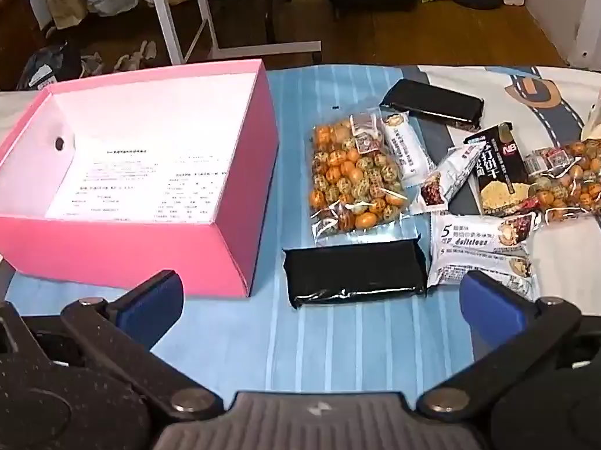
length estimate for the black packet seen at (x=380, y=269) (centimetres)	12.0
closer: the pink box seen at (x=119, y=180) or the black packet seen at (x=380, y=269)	black packet
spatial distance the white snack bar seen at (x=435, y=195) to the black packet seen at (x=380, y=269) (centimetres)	8.9
